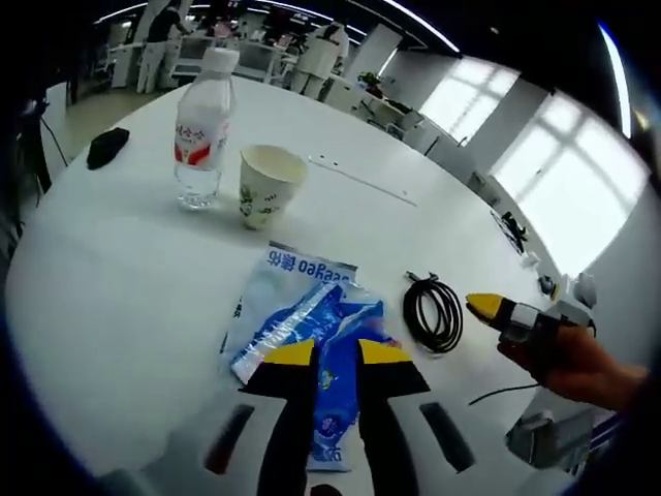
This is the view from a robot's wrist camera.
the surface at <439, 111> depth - 308 cm
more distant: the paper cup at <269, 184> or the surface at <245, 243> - the surface at <245, 243>
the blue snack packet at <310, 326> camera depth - 18 cm
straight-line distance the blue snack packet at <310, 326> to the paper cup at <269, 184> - 13 cm
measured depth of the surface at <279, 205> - 22 cm
